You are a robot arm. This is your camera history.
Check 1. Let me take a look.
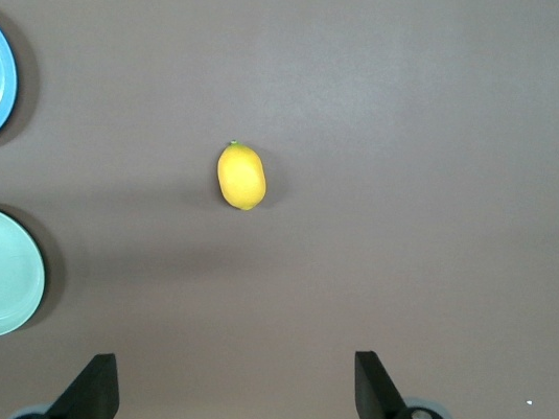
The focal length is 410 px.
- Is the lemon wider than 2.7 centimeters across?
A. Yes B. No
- A.
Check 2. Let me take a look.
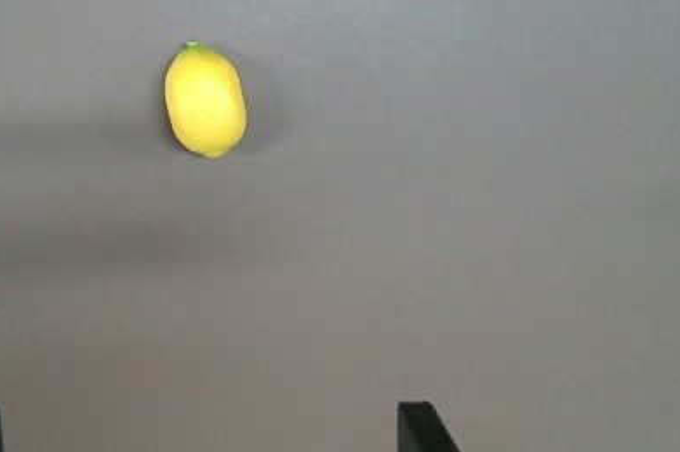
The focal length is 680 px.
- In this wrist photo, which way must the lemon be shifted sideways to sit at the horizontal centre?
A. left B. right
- B.
